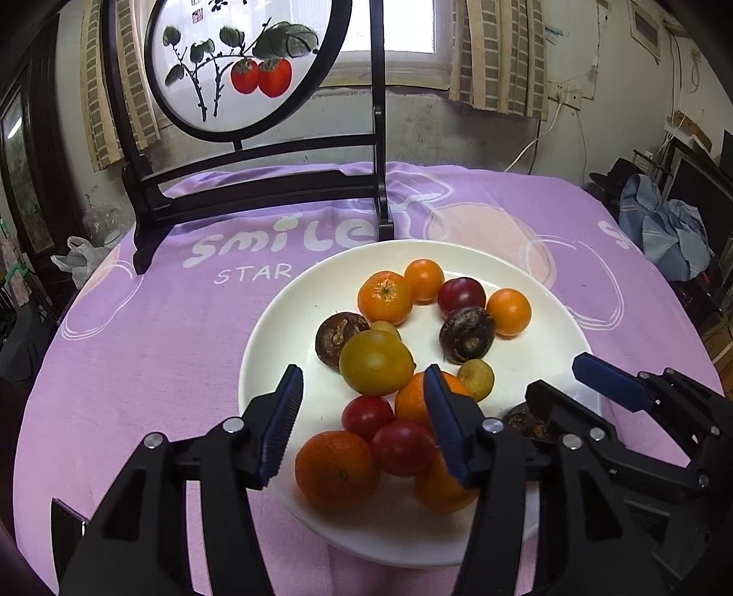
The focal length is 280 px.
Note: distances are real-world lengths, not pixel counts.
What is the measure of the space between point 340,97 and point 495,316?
86.4 cm

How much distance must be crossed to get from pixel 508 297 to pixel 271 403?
0.18 m

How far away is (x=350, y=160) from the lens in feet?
2.93

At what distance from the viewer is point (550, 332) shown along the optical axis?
19.9 centimetres

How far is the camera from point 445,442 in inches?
3.15

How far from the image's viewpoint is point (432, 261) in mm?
232

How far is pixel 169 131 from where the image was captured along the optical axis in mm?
712

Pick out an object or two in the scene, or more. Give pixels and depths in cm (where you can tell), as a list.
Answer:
- round white plate [275, 349]: 19.5 cm
- dark brown water chestnut [337, 337]
- small orange mandarin [337, 470]: 11.5 cm
- round yellow-green fruit [376, 362]: 14.3 cm

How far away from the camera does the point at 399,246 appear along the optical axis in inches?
10.18

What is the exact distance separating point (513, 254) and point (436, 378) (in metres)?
0.24

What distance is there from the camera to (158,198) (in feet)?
1.08

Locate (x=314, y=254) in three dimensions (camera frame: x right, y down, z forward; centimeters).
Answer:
(-4.9, -5.0, 29.1)

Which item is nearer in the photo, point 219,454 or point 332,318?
point 219,454

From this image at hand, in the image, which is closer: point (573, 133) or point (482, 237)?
point (482, 237)

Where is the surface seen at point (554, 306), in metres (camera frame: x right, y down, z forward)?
(0.165, 0.004, 0.202)

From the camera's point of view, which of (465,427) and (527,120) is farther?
(527,120)

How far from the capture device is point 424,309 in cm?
23.6

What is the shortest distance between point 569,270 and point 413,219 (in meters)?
0.20
